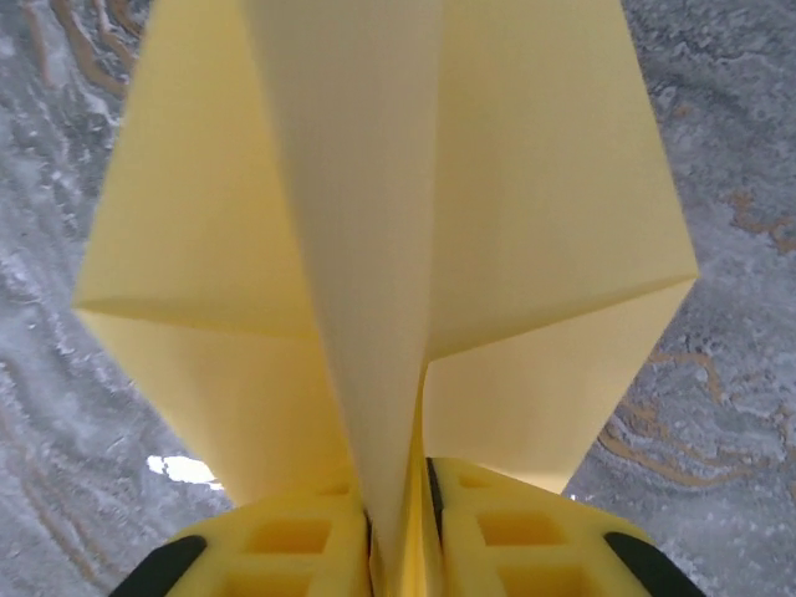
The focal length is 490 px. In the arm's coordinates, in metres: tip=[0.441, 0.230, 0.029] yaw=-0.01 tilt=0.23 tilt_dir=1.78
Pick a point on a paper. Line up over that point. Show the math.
Paper: pixel (282, 270)
Where the gripper would land: (407, 448)
Gap right in the image ≈ -0.020 m
Gap up in the image ≈ 0.042 m
Image right, in the arm's axes = (cos(yaw), sin(yaw)) = (cos(-0.01), sin(-0.01)) = (1.000, -0.010)
Image up, in the arm's axes = (-sin(yaw), cos(yaw)) = (0.010, 1.000)
Move = gap right · image right + gap up · image up = -0.020 · (1.000, -0.010) + 0.042 · (0.010, 1.000) = (-0.020, 0.042) m
New position = tip + move = (0.441, 0.230) + (-0.020, 0.042) = (0.421, 0.272) m
Length of the move = √((-0.020)² + 0.042²) = 0.047 m
Lined up already (within 0.02 m)? 0.047 ≥ 0.02, so no
